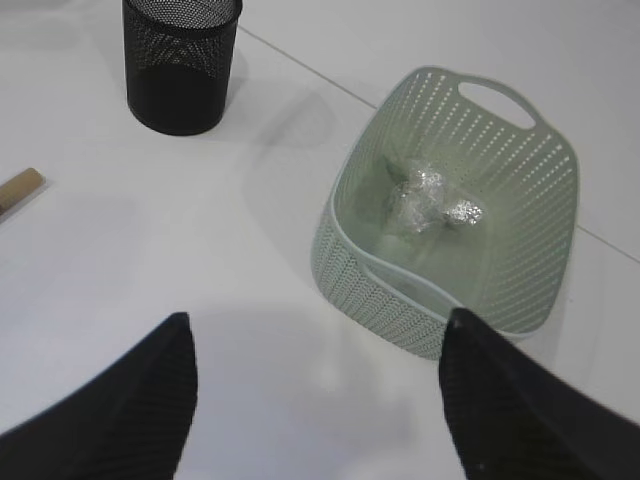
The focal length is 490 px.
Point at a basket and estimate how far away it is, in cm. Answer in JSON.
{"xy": [539, 259], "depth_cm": 35.1}
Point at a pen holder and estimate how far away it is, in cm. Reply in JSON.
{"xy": [181, 61], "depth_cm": 34.2}
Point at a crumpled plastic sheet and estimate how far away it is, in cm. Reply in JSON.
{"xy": [429, 199], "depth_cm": 38.2}
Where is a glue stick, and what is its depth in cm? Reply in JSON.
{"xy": [15, 191], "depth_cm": 32.5}
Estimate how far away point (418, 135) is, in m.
0.44
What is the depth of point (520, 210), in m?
0.42
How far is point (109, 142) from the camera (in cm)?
38.0
